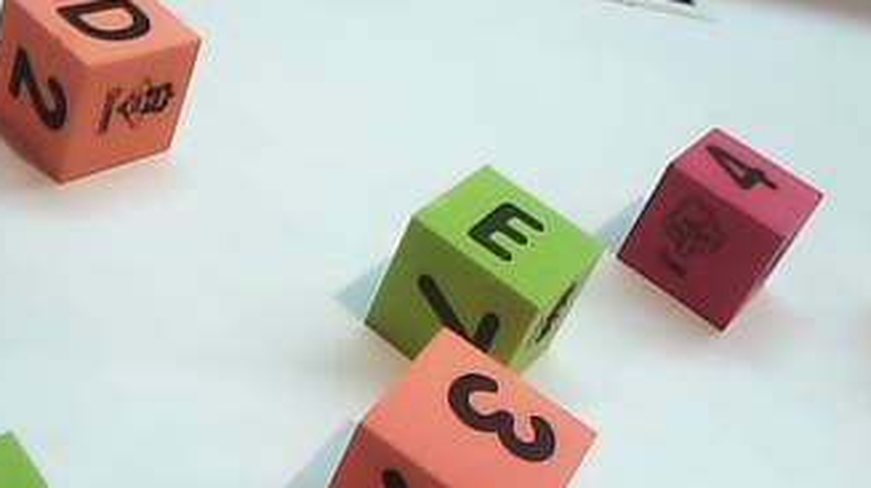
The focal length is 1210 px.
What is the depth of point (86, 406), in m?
0.347
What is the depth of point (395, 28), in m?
0.601
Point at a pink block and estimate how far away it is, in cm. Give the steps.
Position in the image: (725, 214)
Opposite edges: (670, 291), (764, 155)
Size in the image = sqrt((764 - 670)**2 + (291 - 155)**2) = 165 px
Actual size ~ 6.8 cm
Distance = focal length * actual size / size in the image = 1210 * 6.8 / 165 = 49.9 cm
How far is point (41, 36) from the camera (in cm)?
41.0
